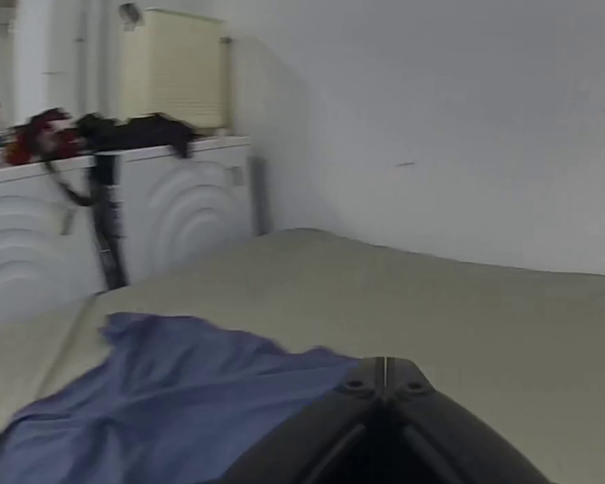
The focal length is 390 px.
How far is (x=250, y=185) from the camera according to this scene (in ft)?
4.88

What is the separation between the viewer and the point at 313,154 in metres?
1.44

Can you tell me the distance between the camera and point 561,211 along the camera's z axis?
36.83 inches

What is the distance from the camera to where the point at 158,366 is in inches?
26.12

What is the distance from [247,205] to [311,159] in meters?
0.30

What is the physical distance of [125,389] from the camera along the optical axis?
1.940ft

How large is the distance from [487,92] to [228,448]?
1.07 meters

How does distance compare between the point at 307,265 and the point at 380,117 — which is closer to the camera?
the point at 307,265

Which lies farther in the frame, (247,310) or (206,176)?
(206,176)

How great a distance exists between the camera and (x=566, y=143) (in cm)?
88.0

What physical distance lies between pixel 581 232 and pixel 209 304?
1.01 metres

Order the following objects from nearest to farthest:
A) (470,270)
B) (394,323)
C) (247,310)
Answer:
1. (394,323)
2. (247,310)
3. (470,270)

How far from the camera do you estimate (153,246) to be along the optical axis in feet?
3.90

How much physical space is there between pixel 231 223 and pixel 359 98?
25.13 inches

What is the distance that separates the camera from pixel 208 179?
52.06 inches

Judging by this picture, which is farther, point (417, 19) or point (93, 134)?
point (93, 134)

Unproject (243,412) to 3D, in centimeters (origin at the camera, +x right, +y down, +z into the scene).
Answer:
(-9.2, 24.3, 53.4)

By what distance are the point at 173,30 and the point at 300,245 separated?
92.0 centimetres

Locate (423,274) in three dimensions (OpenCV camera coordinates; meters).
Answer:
(0.312, 0.088, 0.987)

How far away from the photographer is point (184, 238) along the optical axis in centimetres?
127.7

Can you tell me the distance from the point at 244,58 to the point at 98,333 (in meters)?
1.24

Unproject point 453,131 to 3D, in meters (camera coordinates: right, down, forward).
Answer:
(0.449, -0.332, 1.084)

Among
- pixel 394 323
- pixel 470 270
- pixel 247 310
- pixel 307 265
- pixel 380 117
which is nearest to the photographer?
pixel 394 323
